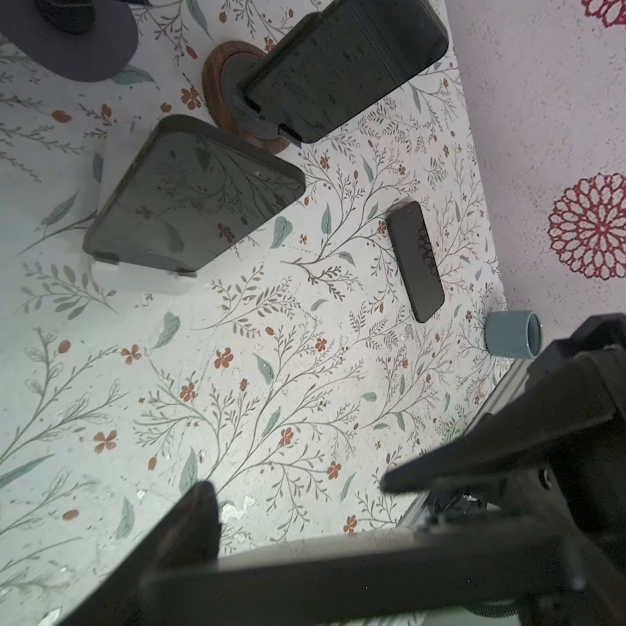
in this photo, which way does the white stand at pixel column 118, row 276 have to slide to end up at the black phone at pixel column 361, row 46: right or left?
Right
Should the black phone go down or up in the frame in order to reach the white stand at pixel column 118, row 276?
Down
can you tell me if the black phone is down or up from the blue cup in the picture?
Up
For a robot that picked up the blue cup, which way would it carry it to reach the black phone, left or right in the frame?
Left
Is the blue cup more than 4.8 centimeters wide from edge to edge? Reply YES or NO.
YES
